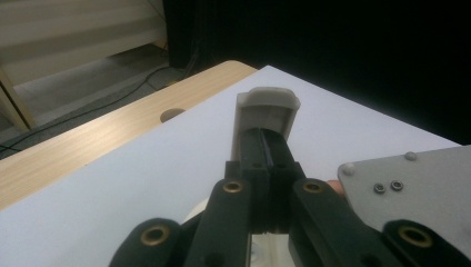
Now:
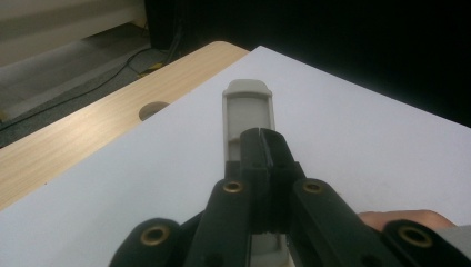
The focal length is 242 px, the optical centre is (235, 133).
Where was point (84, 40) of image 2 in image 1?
[109, 58]
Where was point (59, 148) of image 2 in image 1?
[92, 142]
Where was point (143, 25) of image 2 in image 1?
[163, 45]
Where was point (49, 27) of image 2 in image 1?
[81, 45]
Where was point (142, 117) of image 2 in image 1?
[162, 121]
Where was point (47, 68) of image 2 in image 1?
[74, 82]
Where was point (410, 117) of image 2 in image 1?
[400, 131]
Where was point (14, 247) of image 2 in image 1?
[59, 212]
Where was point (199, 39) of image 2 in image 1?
[214, 59]
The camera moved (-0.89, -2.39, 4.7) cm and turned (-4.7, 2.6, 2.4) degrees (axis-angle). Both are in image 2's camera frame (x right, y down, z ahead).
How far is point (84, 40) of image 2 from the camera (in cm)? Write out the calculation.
Same point in image 1: (109, 58)
Lens distortion: small
Without the rotation = (109, 58) rotated by (4.7, -2.6, -2.4) degrees = (87, 39)
Disparity in x = 87 - 84 = 3 px, too small to triangulate
Estimated depth: about 167.6 cm
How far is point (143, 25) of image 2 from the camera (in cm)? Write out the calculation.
Same point in image 1: (163, 45)
Lens distortion: small
Without the rotation = (163, 45) rotated by (4.7, -2.6, -2.4) degrees = (144, 24)
Disparity in x = 144 - 143 = 1 px, too small to triangulate
Estimated depth: about 184.5 cm
